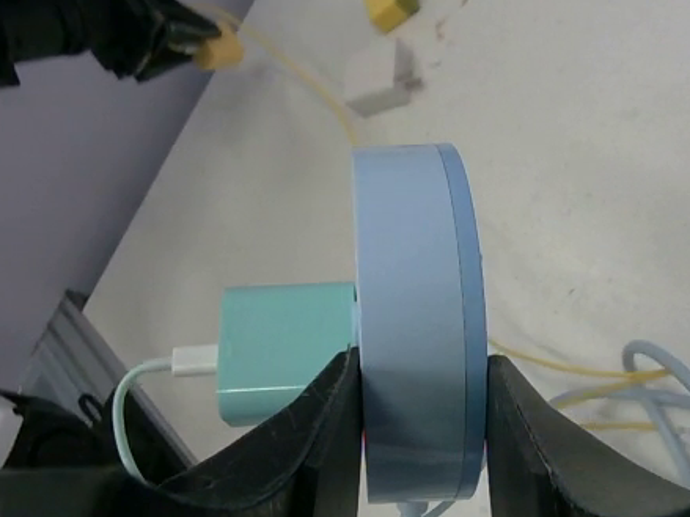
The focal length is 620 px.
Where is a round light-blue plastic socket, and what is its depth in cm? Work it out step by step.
Pixel: (417, 239)
Endpoints: (414, 147), (429, 499)
Apparent size = √((429 - 414)² + (499 - 147)²) = 352 px
Real size ≈ 8.2 cm
Distance from the camera = focal length × real size / apparent size = 620 × 8.2 / 352 = 14.4 cm
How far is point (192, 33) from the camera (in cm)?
56.1
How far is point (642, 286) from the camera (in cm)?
40.7
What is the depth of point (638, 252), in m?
0.41
